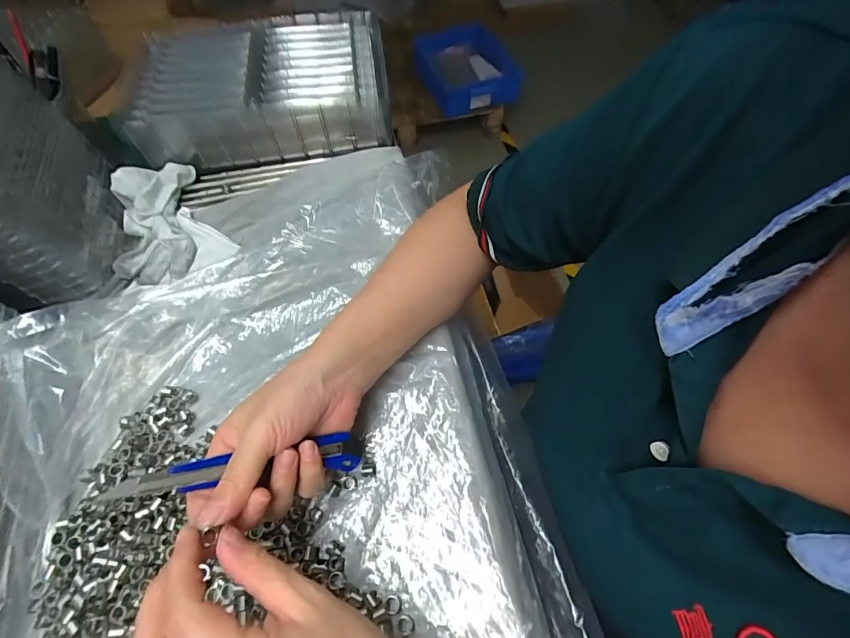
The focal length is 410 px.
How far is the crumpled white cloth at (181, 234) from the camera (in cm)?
41.9
